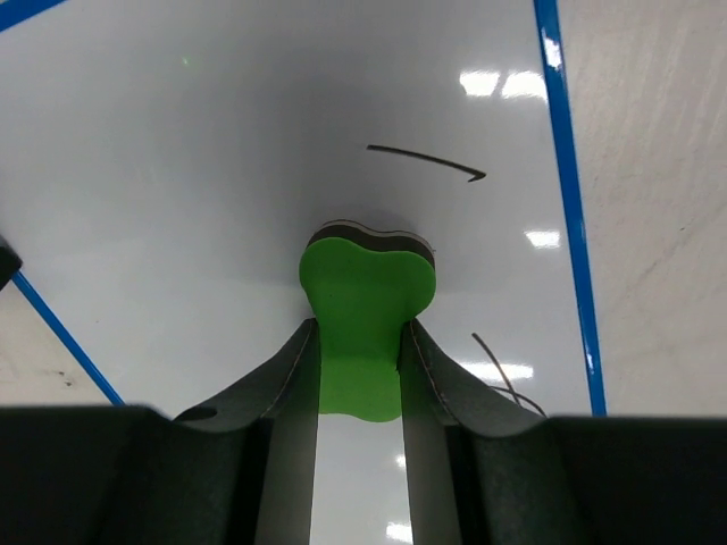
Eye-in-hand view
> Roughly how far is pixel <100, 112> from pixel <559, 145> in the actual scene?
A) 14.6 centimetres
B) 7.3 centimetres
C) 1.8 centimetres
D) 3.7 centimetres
A) 14.6 centimetres
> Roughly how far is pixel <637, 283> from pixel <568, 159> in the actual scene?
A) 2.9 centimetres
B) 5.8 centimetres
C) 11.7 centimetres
B) 5.8 centimetres
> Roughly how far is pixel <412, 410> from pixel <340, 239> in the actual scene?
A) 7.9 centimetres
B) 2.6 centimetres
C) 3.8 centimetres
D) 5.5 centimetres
D) 5.5 centimetres
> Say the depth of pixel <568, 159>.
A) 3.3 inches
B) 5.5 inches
B) 5.5 inches
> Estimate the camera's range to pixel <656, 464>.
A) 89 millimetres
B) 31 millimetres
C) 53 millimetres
B) 31 millimetres
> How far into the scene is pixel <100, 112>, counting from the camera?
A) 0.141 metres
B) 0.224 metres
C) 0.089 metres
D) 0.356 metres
A) 0.141 metres
